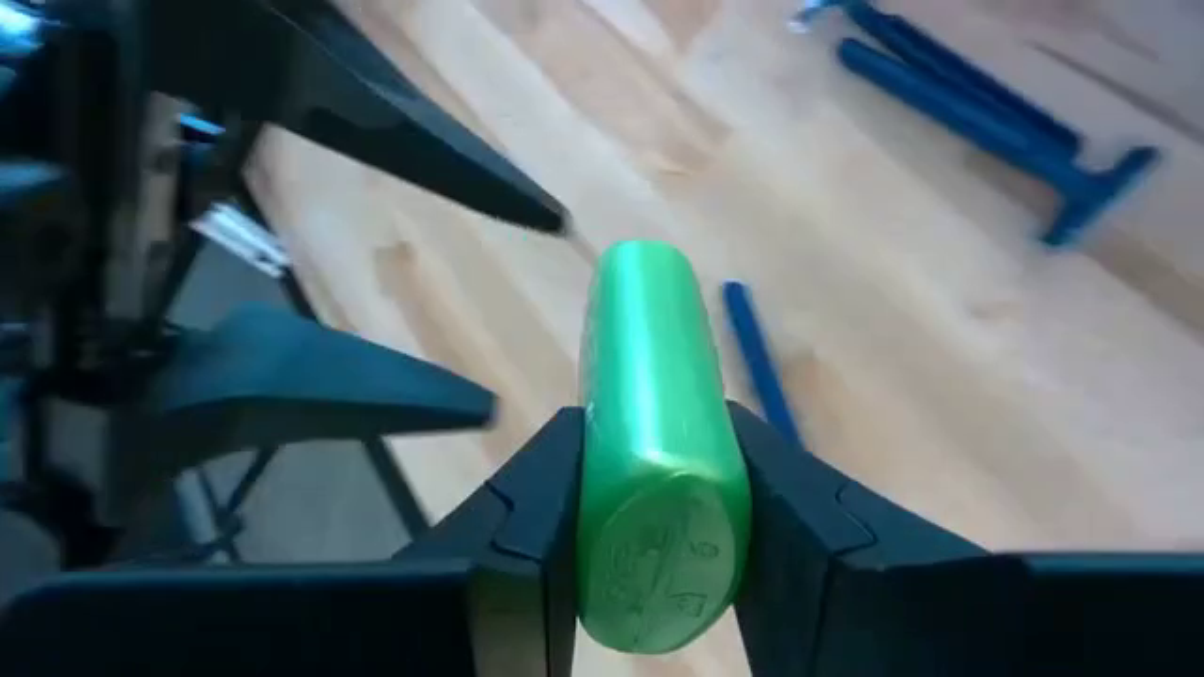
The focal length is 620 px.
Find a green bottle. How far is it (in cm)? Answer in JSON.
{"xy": [663, 519], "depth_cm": 7.7}
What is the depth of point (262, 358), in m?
0.127
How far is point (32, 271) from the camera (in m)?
0.106
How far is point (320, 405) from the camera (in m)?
0.129
